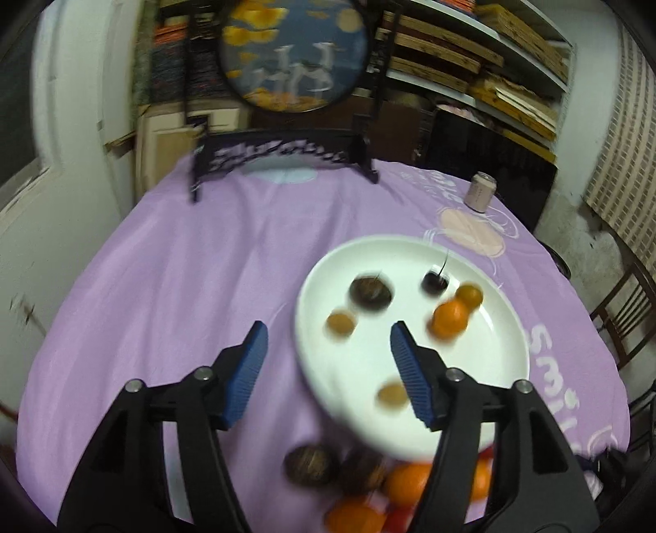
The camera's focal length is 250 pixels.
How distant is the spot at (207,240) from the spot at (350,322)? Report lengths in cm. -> 21.5cm
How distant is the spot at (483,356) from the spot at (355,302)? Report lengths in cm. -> 15.9cm
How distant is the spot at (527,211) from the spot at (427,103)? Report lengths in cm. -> 93.4cm
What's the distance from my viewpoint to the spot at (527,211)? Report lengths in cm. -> 122.7cm
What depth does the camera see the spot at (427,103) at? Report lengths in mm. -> 1063mm
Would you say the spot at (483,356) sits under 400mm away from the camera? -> Yes
